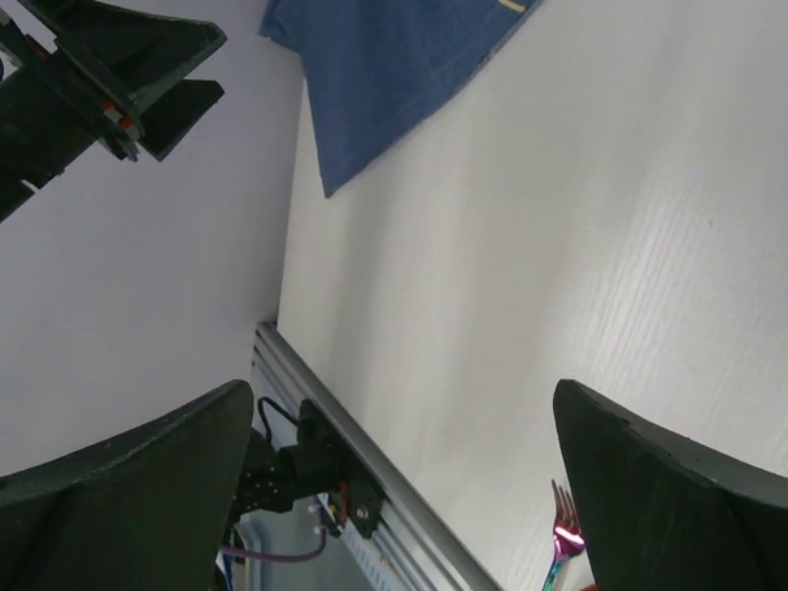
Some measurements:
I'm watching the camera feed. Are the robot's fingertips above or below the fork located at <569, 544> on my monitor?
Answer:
The robot's fingertips appear above the fork located at <569, 544> in the picture.
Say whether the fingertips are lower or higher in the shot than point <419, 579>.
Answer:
In the shot, the fingertips appear higher than point <419, 579>.
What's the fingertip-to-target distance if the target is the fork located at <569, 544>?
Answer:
I'd put it at 26.2 centimeters.
